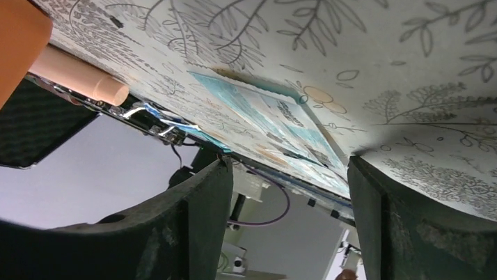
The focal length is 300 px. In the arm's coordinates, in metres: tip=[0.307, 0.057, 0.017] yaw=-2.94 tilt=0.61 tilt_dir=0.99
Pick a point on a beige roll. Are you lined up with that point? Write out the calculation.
Beige roll: pixel (56, 66)
Where the gripper would land if it went straight down: (302, 135)
Error right in the picture ≈ -0.267 m
Error up in the picture ≈ -0.125 m, ignoring height (the point only appears above the landing spot because of the viewpoint)
Picture right, in the arm's axes = (cos(yaw), sin(yaw)) = (cos(-2.94), sin(-2.94)) = (-0.980, -0.200)
Picture up, in the arm's axes = (-sin(yaw), cos(yaw)) = (0.200, -0.980)
Move = error right × picture right + error up × picture up = -0.267 × (-0.980, -0.200) + (-0.125) × (0.200, -0.980) = (0.237, 0.176) m
Target = tip + move = (0.307, 0.057) + (0.237, 0.176) = (0.544, 0.233) m
Length of the move = √(0.237² + 0.176²) = 0.295 m
Lined up (within 0.02 m)? 0.295 ≥ 0.02, so no
